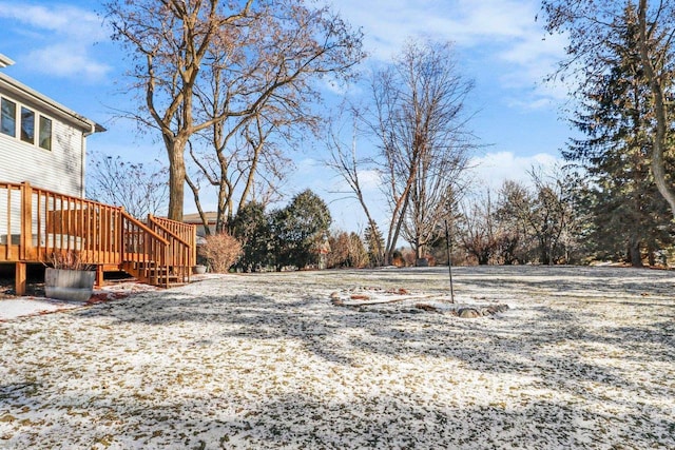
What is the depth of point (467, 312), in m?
5.19
